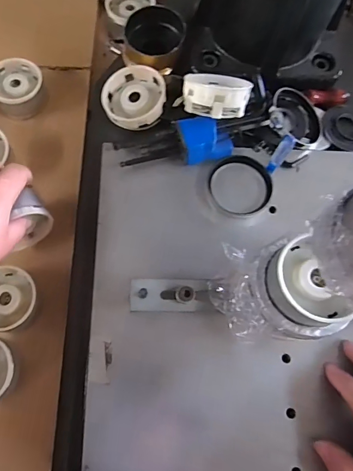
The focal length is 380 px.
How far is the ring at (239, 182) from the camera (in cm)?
39.1
